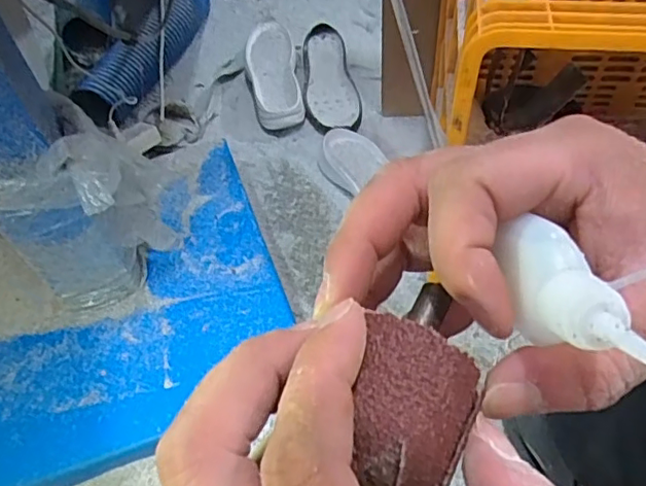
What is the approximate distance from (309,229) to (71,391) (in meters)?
0.43

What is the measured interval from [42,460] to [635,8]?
32.45 inches

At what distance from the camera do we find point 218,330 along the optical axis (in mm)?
835

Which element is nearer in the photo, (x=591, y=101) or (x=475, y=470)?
(x=475, y=470)

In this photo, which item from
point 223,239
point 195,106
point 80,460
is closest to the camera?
point 80,460

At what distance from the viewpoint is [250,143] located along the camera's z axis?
1109 mm

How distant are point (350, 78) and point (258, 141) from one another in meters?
0.22

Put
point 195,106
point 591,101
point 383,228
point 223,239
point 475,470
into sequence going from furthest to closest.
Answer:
1. point 195,106
2. point 591,101
3. point 223,239
4. point 383,228
5. point 475,470

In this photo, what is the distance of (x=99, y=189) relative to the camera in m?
0.65

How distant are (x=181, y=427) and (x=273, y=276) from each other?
2.472ft

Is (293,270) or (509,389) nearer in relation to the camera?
(509,389)

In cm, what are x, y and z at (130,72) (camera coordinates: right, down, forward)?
(-37.3, -32.9, 113.8)

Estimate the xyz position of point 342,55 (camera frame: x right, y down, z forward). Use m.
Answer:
(0.039, -0.380, 1.190)

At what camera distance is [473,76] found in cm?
53.7

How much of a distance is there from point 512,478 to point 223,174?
3.014 ft

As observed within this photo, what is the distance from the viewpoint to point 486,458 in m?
0.14

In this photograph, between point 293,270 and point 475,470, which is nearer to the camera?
point 475,470

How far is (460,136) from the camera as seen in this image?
0.60 m

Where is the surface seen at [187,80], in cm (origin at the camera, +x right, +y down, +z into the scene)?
(-27.8, -33.3, 120.8)

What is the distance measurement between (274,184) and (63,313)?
404 millimetres

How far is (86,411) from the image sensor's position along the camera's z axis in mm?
773

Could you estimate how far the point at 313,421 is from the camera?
121 millimetres

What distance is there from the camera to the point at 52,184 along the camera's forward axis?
2.133 ft
